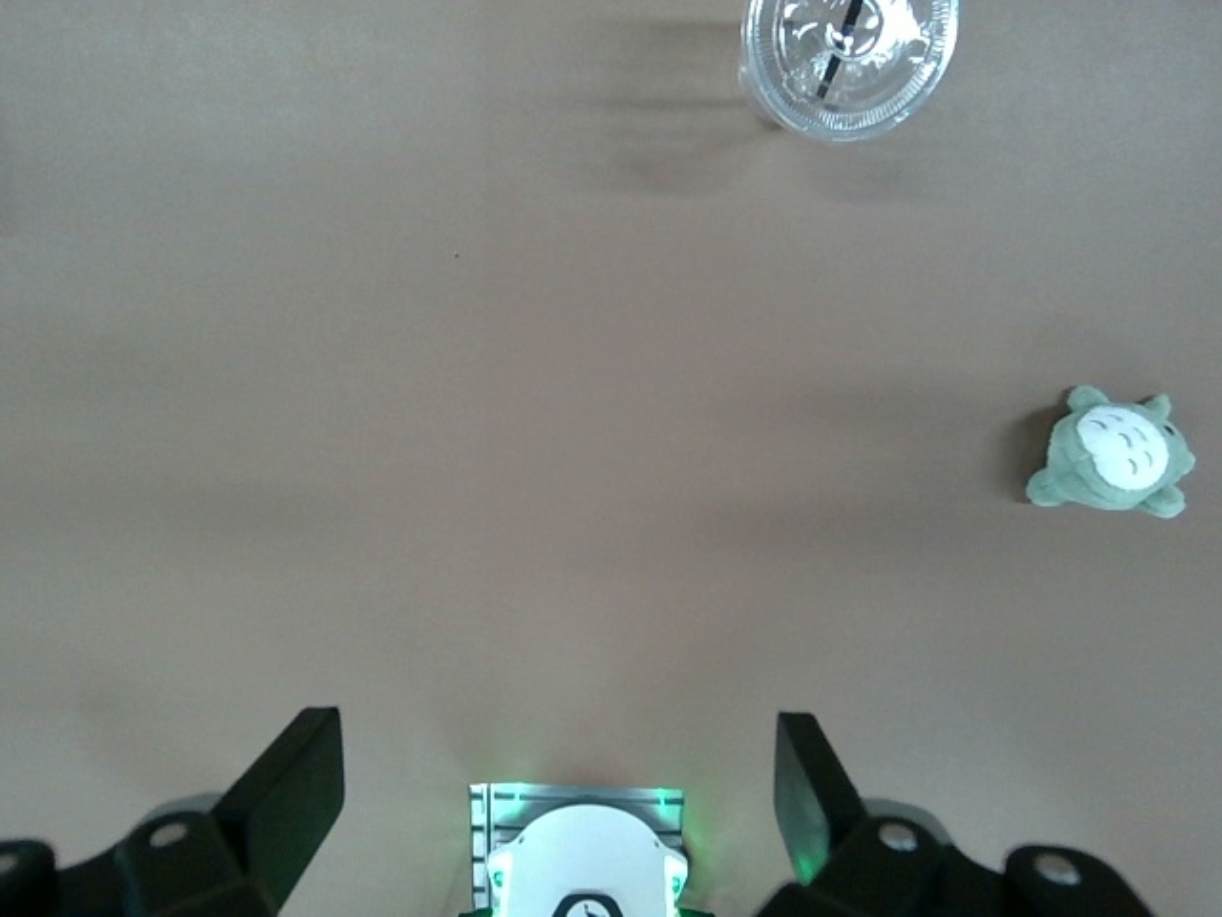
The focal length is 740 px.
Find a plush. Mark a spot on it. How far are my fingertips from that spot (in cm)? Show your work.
Where the fingertips would meet: at (567, 730), depth: about 16.4 cm
Plush: at (1117, 457), depth: about 50.9 cm
Forward = object depth - fingertip depth = 50.9 - 16.4 = 34.5 cm
Right of the fingertips: about 36.0 cm
Down from the fingertips: about -6.3 cm
Distance = sqrt(forward^2 + right^2 + down^2) = sqrt(34.5^2 + 36.0^2 + (-6.3)^2) = 50.3 cm
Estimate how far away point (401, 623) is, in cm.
61.4
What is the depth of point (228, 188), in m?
0.494
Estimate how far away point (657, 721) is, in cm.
65.1
